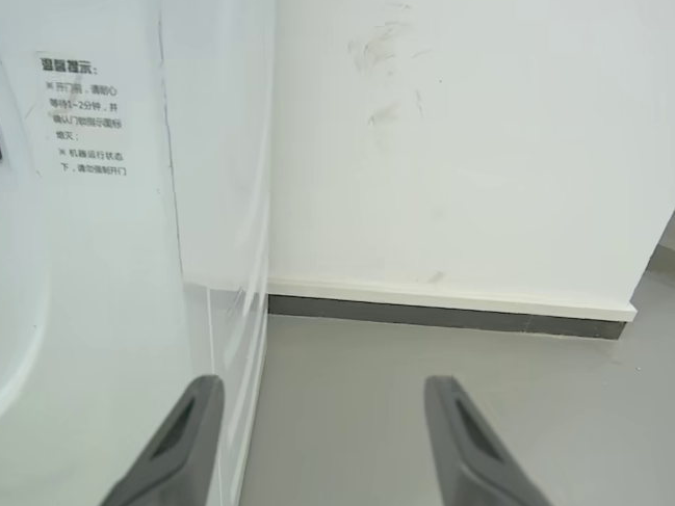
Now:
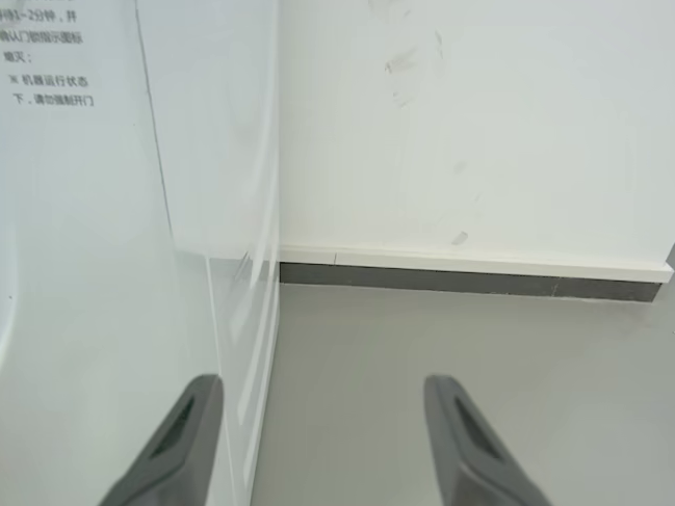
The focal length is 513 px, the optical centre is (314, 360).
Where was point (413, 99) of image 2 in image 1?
[395, 149]
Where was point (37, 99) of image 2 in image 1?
[80, 168]
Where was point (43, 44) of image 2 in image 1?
[89, 127]
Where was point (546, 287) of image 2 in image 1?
[519, 323]
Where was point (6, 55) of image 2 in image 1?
[58, 134]
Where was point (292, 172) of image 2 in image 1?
[282, 212]
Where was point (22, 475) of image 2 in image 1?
[29, 487]
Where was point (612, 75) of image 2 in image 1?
[575, 133]
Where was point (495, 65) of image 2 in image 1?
[470, 122]
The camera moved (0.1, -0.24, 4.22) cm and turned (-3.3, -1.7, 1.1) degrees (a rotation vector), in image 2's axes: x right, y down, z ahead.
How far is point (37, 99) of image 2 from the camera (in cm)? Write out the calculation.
In image 1: (80, 168)
Lens distortion: small
Without the rotation = (80, 168) rotated by (3.3, 1.7, -1.1) degrees = (89, 141)
Shift in x = 89 - 37 = 52 px
Pixels from centre = 89 - 314 = -225 px
Depth = (focal length * move right - pixels from centre * move ahead) / shift = (513 * 0.1 - (-225) * 4.22) / 52 = (51.3 - (-949.5)) / 52 = 1000.8 / 52 = 19.2 cm
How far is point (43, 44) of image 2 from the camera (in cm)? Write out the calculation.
In image 1: (89, 127)
Lens distortion: too large to triangulate
Depth by eye ≈ 17.4 cm
